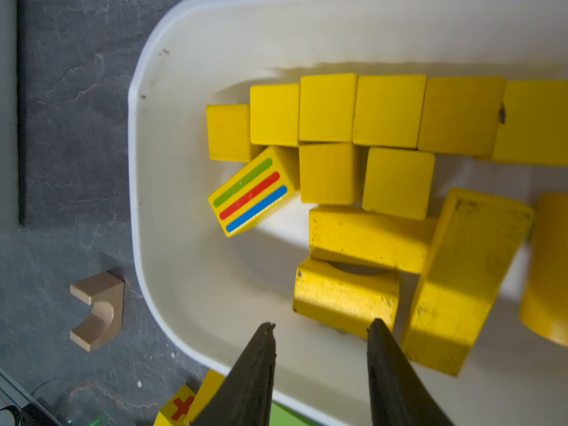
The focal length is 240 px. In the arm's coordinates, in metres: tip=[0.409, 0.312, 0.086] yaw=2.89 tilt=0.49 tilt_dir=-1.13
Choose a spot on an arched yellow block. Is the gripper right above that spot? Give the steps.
Arched yellow block: at (345, 295)
Spot straight below the gripper: (343, 295)
Gap right in the image: about 0.002 m
Gap up in the image: about 0.000 m
Image right, in the arm's axes = (cos(yaw), sin(yaw)) = (cos(2.89), sin(2.89)) = (-0.969, 0.249)
Image up, in the arm's axes = (-sin(yaw), cos(yaw)) = (-0.249, -0.969)
Move = gap right * image right + gap up * image up = 0.002 * (-0.969, 0.249) + 0.000 * (-0.249, -0.969) = (-0.002, 0.000) m
Goal = tip + move = (0.409, 0.312) + (-0.002, 0.000) = (0.407, 0.312) m
Distance to move = sqrt((-0.002)^2 + 0.000^2) = 0.002 m
Lined up (within 0.02 m)? 0.002 < 0.02, so yes
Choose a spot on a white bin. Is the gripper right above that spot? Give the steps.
White bin: at (138, 185)
Spot straight below the gripper: (343, 295)
Gap right in the image: about -0.111 m
Gap up in the image: about 0.056 m
Image right, in the arm's axes = (cos(yaw), sin(yaw)) = (cos(2.89), sin(2.89)) = (-0.969, 0.249)
Image up, in the arm's axes = (-sin(yaw), cos(yaw)) = (-0.249, -0.969)
Move = gap right * image right + gap up * image up = -0.111 * (-0.969, 0.249) + 0.056 * (-0.249, -0.969) = (0.094, -0.082) m
Goal = tip + move = (0.409, 0.312) + (0.094, -0.082) = (0.503, 0.230) m
Distance to move = sqrt(0.094^2 + (-0.082)^2) = 0.125 m
Lined up (within 0.02 m)? 0.125 >= 0.02, so no
